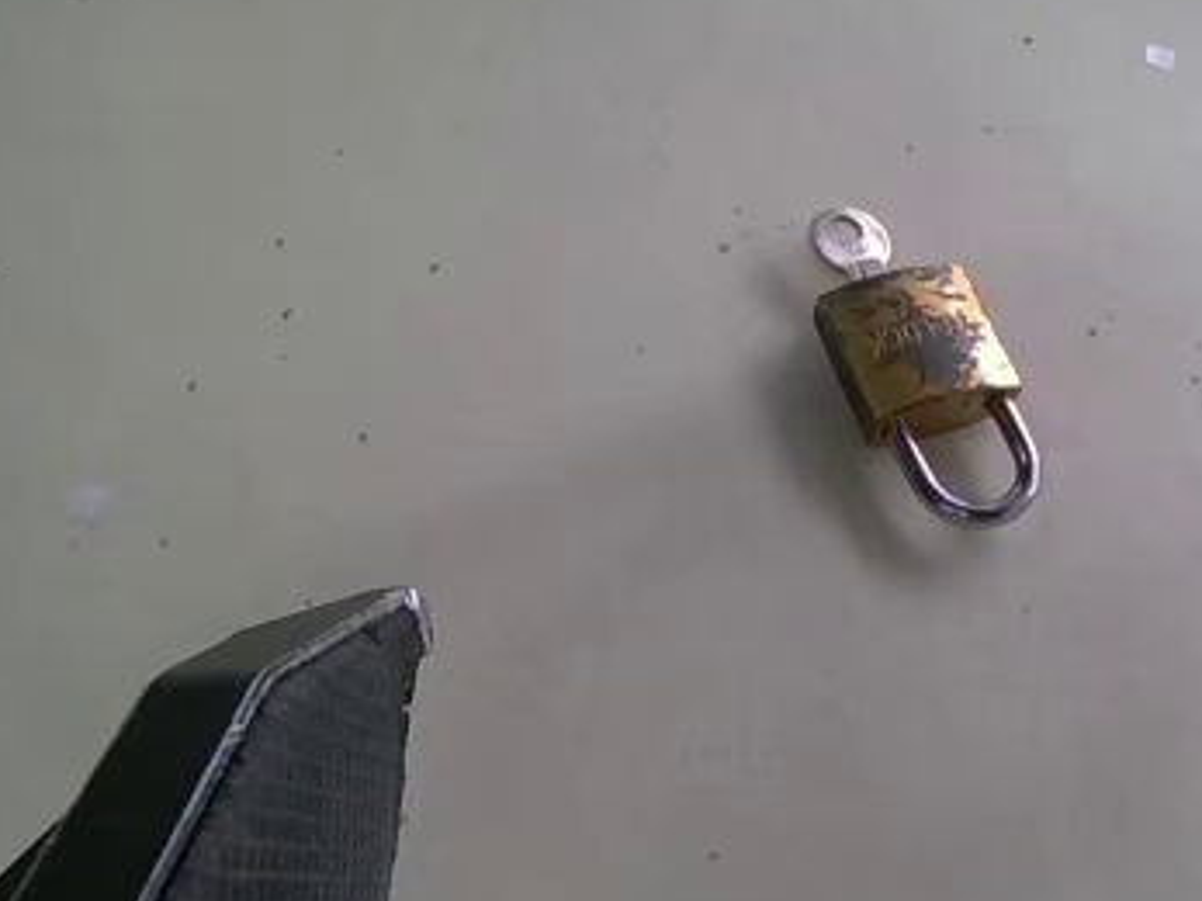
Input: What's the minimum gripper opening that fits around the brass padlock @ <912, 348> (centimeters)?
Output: 2.1
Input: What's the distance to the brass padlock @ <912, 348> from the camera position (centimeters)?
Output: 18.2
